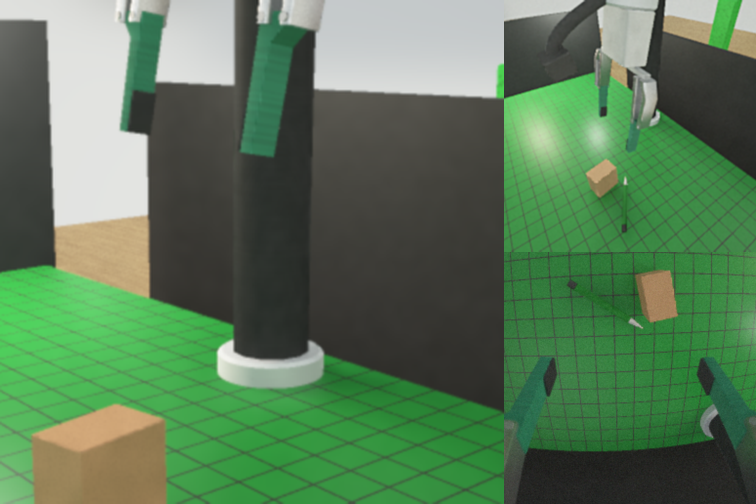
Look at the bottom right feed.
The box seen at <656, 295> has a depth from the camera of 27.7 centimetres.
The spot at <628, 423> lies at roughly 45.7 centimetres from the camera.
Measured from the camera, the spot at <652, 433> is 47.7 centimetres away.
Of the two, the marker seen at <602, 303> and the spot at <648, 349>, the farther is the spot at <648, 349>.
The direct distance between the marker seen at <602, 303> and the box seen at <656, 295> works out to 9.4 centimetres.
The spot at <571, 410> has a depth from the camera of 43.1 centimetres.
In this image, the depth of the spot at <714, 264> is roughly 32.3 centimetres.
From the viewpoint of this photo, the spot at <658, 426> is 46.9 centimetres away.
